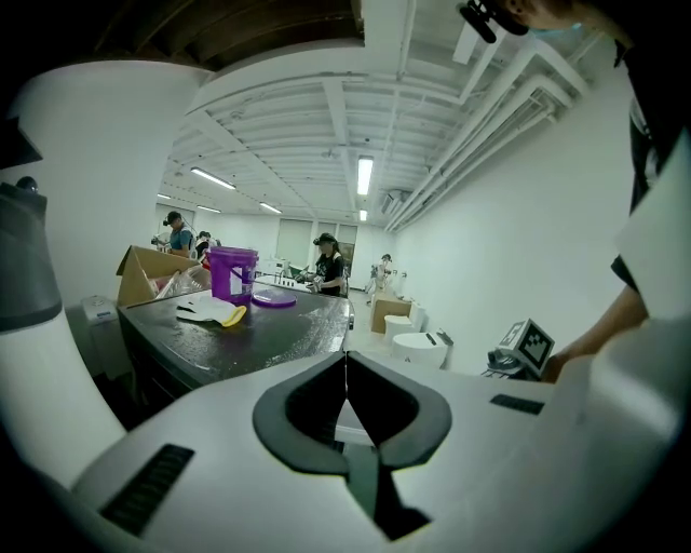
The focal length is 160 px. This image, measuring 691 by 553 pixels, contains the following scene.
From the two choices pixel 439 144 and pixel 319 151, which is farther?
pixel 319 151

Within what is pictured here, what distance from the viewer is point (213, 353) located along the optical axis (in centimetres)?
21.6

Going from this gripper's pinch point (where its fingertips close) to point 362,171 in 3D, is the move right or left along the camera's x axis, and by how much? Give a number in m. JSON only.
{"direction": "right", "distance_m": 0.245}

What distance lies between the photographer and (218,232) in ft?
14.38

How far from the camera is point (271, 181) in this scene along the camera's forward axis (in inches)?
126.36

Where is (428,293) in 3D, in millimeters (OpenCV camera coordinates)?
(1459, 321, 2641)

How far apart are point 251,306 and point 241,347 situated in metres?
0.23

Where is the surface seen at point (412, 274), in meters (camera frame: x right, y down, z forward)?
(1.582, 0.002, 3.575)

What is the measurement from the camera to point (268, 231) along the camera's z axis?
442.5 cm

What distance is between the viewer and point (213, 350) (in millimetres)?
224

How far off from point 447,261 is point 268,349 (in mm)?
2506

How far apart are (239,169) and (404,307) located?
4.37 meters

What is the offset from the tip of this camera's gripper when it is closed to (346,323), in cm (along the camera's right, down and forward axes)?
(-0.2, 8.9, 35.4)

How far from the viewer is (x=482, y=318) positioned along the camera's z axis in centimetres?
128.7

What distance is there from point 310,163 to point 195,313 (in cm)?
312.7

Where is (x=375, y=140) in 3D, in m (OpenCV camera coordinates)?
(0.414, -1.780, 1.790)

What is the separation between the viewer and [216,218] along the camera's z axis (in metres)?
4.30

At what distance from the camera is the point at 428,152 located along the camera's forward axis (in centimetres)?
179.8

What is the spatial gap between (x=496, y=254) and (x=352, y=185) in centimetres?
263.6

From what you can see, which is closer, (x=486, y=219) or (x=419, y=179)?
(x=486, y=219)

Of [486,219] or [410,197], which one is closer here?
[486,219]

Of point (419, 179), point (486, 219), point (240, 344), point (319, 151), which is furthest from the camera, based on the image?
point (419, 179)

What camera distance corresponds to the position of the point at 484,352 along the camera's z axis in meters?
1.14

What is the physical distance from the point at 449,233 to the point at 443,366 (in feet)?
6.06

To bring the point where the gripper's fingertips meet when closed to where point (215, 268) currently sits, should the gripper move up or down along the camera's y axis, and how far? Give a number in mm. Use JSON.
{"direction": "up", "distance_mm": 73}

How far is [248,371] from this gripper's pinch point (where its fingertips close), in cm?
20.3

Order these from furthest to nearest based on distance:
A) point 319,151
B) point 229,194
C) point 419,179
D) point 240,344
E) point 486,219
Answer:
point 229,194 → point 419,179 → point 319,151 → point 486,219 → point 240,344
